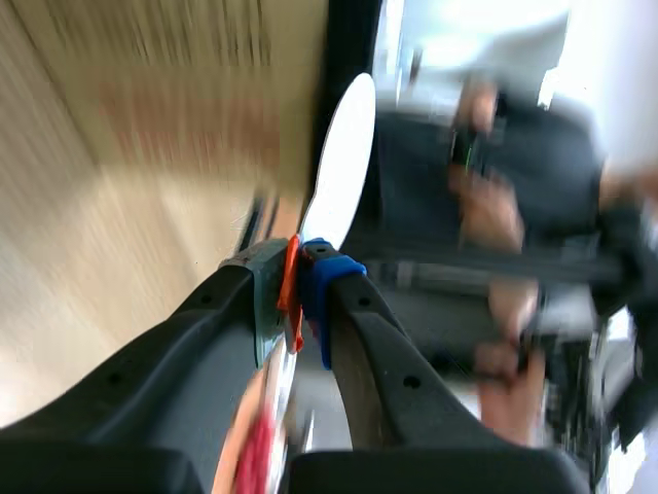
Point (0, 310) is how far from the camera? Measure in cm.
About 14.2 cm.
Is it the case that point (160, 251) lies farther from the camera than point (297, 311)? Reply YES or NO.
YES
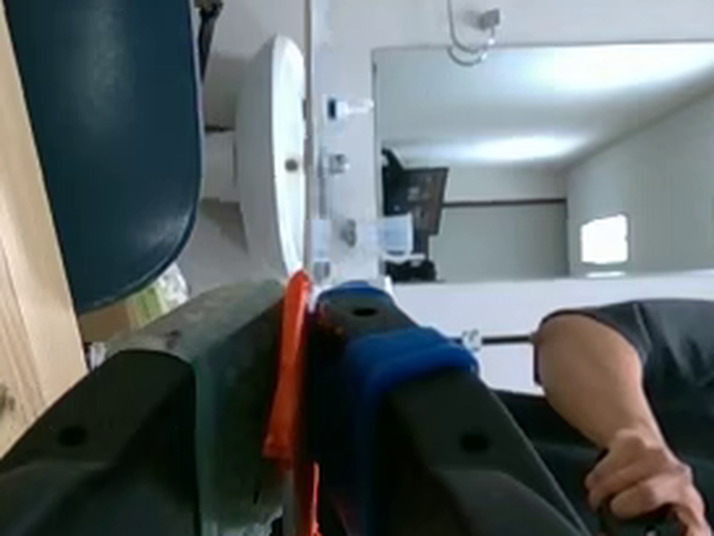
Point (540, 103) is how far from the camera? Measure in cm.
About 280.5 cm.
Is it the case that point (273, 200) lies farther from the camera than point (634, 45)? Reply YES or NO.
NO
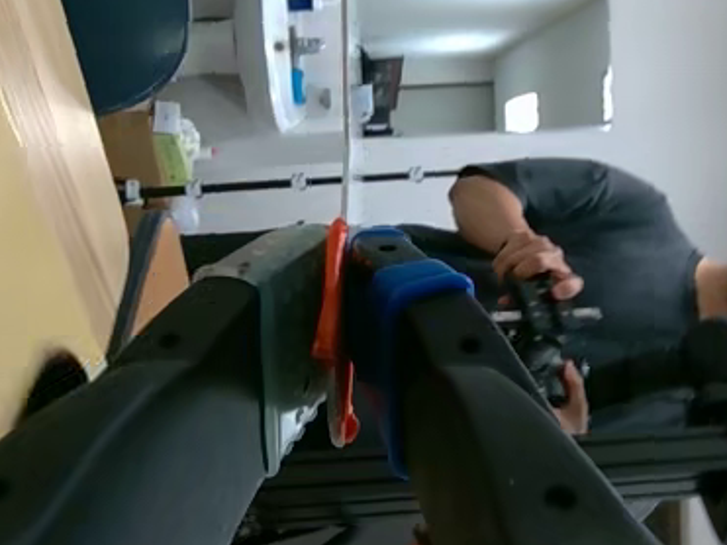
The person at (639, 263) is how far from the camera? Measure in cm.
About 113.4 cm.
Is it the case that point (671, 59) lies farther from the camera than point (175, 38)? Reply YES or NO.
YES
